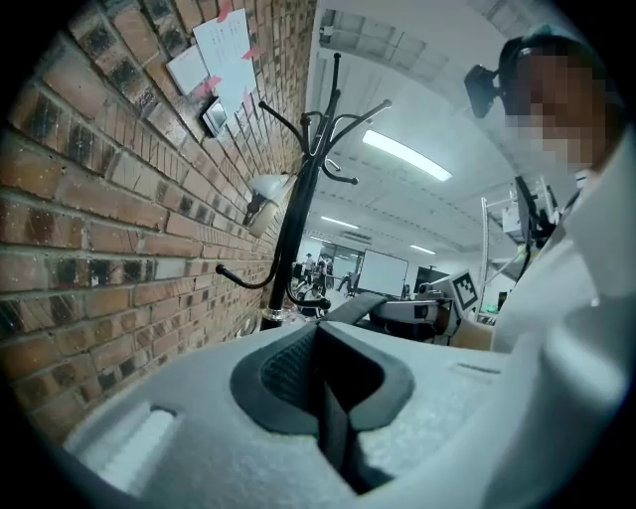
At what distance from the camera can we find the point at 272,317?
317 millimetres

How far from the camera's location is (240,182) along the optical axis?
583 millimetres

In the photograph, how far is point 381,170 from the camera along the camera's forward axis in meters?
2.290

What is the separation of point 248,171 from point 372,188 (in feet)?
9.420

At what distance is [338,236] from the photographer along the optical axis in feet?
13.467

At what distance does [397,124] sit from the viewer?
1348 mm

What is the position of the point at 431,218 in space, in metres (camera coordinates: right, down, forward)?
(2.821, -0.862, 3.158)

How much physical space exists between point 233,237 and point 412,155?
182.6cm

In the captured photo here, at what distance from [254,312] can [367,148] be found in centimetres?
267.4

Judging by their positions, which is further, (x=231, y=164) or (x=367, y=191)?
(x=367, y=191)

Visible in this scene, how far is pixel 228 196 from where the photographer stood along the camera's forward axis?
1.705 feet

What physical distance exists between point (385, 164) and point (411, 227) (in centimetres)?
238.8

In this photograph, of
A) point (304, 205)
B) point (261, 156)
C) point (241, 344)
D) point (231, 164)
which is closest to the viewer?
point (241, 344)

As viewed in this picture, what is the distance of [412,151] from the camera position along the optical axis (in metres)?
1.232

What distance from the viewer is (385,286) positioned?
313.8 centimetres

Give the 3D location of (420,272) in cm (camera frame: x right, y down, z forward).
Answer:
(261.9, 51.1, 337.5)

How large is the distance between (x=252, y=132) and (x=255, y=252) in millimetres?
809

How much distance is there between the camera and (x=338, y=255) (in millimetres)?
4044

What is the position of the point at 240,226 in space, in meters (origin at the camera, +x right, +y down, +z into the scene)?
(-0.400, -0.139, 0.724)

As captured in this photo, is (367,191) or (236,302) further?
(367,191)

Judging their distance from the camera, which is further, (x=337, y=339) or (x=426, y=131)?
(x=426, y=131)

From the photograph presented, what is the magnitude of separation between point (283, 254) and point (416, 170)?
8.842ft

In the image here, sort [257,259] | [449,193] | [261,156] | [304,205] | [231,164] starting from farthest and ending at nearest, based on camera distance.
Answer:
[449,193]
[257,259]
[261,156]
[231,164]
[304,205]
